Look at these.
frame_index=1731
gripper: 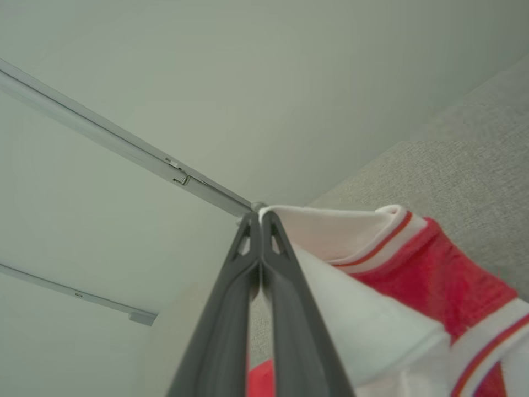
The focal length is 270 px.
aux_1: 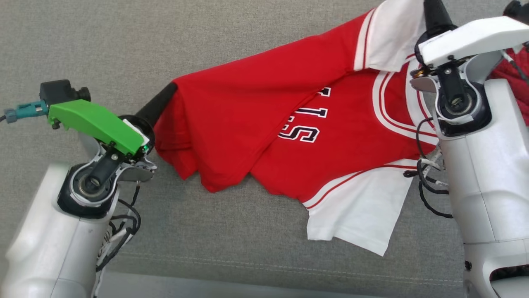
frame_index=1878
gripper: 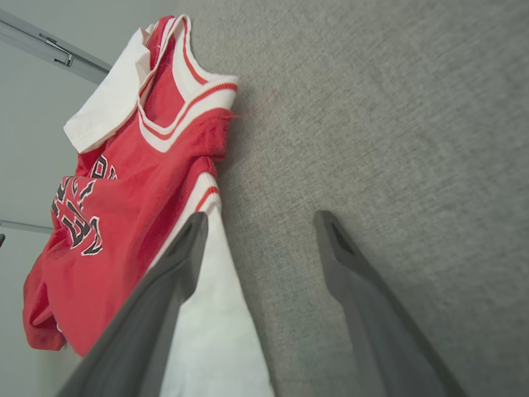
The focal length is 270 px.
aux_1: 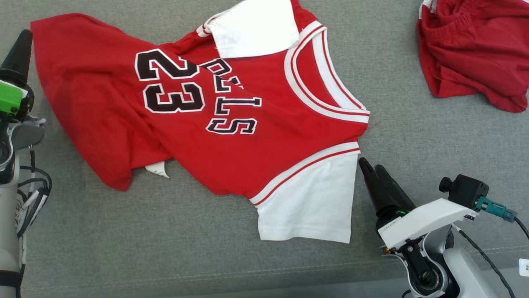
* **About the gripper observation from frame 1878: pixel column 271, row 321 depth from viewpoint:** 0.106 m
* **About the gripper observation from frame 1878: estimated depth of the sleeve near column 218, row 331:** 0.120 m
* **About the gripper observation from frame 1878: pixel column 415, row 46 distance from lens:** 0.080 m
